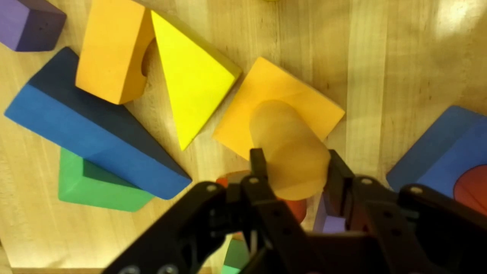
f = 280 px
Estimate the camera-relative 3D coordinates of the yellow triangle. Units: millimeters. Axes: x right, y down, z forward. (-29, -44, 196)
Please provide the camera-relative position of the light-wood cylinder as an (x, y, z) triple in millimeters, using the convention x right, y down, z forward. (28, 9, 145)
